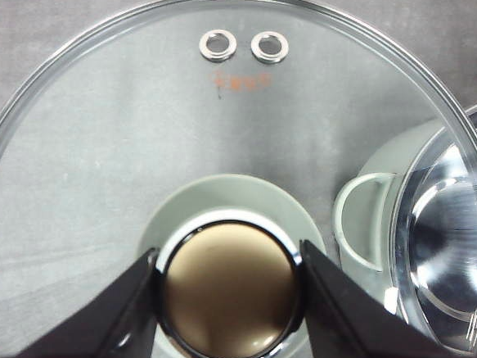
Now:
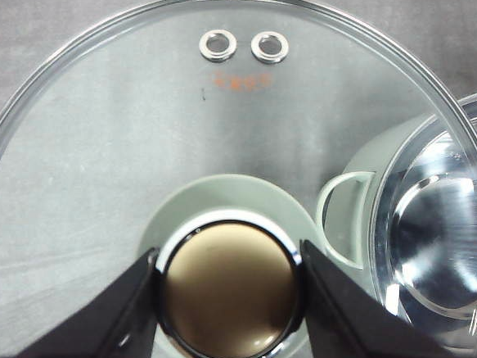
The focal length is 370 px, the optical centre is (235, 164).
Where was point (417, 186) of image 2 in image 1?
[434, 188]
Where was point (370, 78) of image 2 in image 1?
[387, 79]
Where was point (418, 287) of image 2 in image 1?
[433, 290]
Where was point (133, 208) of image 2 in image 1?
[148, 205]
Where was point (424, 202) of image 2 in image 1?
[440, 205]
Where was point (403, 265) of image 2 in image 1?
[419, 267]
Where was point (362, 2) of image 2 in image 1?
[380, 3]
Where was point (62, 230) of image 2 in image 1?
[77, 225]
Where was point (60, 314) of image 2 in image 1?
[74, 309]
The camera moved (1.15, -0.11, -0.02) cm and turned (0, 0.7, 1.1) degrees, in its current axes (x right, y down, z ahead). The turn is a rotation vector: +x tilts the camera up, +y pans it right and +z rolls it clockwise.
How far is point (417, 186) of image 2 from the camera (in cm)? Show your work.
In image 1: (434, 188)
Lens distortion: small
Without the rotation = (434, 188) rotated by (0, -0.7, -1.1) degrees = (429, 184)
Disparity in x = 429 - 417 = 12 px
Pixels from centre = 429 - 235 = 194 px
Depth = (focal length * move right - pixels from centre * move ahead) / disparity = (370 * 1.15 - 194 * (-0.02)) / 12 = (425.5 - (-3.88)) / 12 = 429.38 / 12 = 35.8 cm
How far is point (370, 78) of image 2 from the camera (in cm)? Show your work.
In image 1: (387, 79)
Lens distortion: small
Without the rotation = (387, 79) rotated by (0, -0.7, -1.1) degrees = (380, 77)
Disparity in x = 380 - 370 = 10 px
Pixels from centre = 380 - 235 = 145 px
Depth = (focal length * move right - pixels from centre * move ahead) / disparity = (370 * 1.15 - 145 * (-0.02)) / 10 = (425.5 - (-2.9)) / 10 = 428.4 / 10 = 42.8 cm
